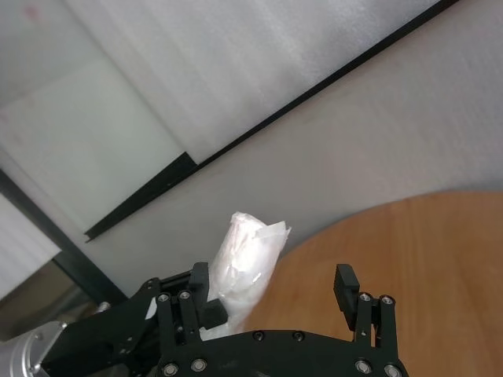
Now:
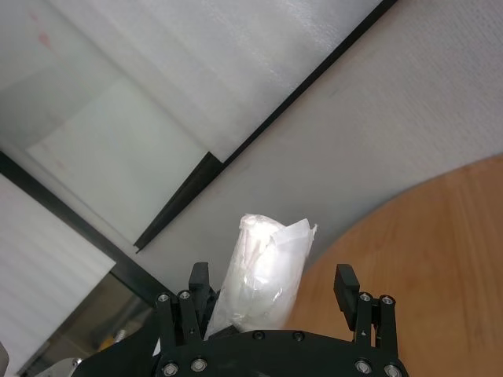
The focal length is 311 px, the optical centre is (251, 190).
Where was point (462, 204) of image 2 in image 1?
[401, 229]
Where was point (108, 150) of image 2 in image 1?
[77, 134]
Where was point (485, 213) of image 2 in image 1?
[417, 237]
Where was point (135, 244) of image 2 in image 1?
[86, 233]
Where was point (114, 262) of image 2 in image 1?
[59, 250]
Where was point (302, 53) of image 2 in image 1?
[288, 81]
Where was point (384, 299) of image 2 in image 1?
on the gripper
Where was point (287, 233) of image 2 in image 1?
[269, 230]
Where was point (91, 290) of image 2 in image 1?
[29, 276]
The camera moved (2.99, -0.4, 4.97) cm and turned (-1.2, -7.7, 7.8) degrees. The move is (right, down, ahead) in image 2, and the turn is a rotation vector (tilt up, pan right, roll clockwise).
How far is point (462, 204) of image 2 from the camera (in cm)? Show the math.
Match in image 1: (401, 229)
Lens distortion: small
Corrected for the turn = (401, 229) rotated by (1.2, 7.7, -7.8) degrees = (460, 200)
Parallax in y = 200 - 204 = -4 px, too small to triangulate
Depth by eye ~ 39.2 cm
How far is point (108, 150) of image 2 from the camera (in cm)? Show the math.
Match in image 1: (77, 134)
Lens distortion: small
Corrected for the turn = (77, 134) rotated by (1.2, 7.7, -7.8) degrees = (122, 151)
Parallax in x = 122 - 108 = 14 px
Pixels from centre = 122 - 251 = -129 px
Depth = (focal length * move right - pixels from centre * move ahead) / parallax = (311 * 2.99 - (-129) * 4.97) / 14 = (929.89 - (-641.13)) / 14 = 1571.02 / 14 = 112.2 cm
